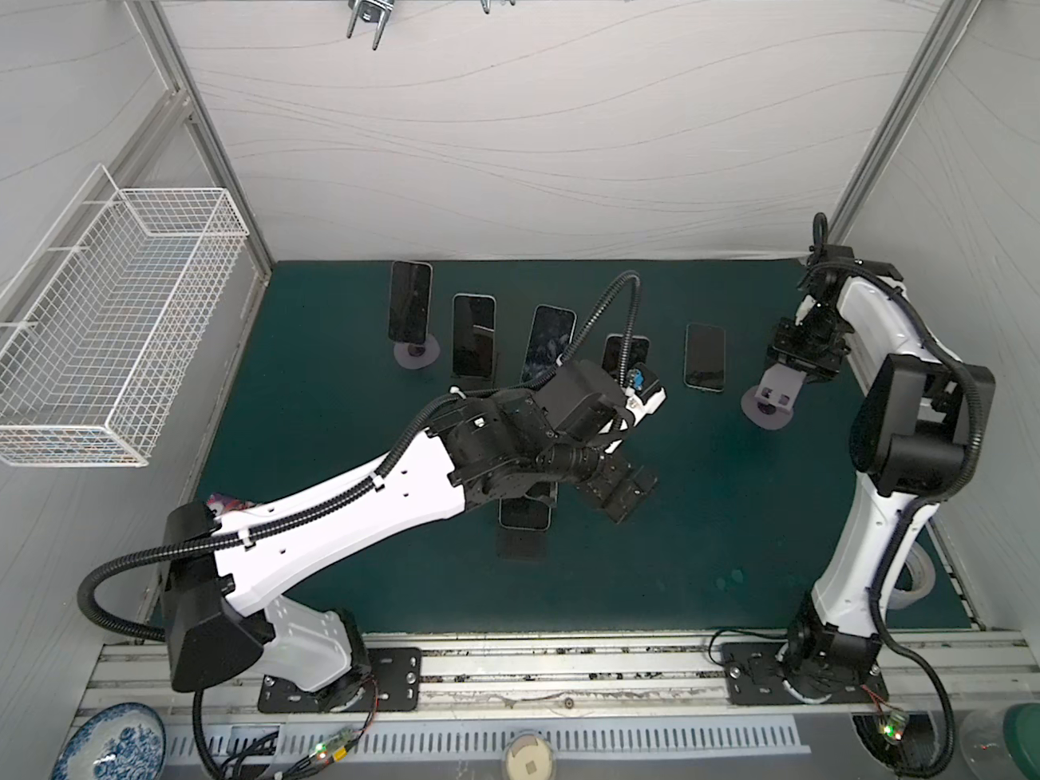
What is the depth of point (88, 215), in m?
0.738
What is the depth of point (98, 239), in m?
0.734
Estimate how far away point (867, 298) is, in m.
0.681
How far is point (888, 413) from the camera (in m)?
0.561
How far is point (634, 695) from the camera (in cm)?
74.2
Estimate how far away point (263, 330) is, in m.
1.138
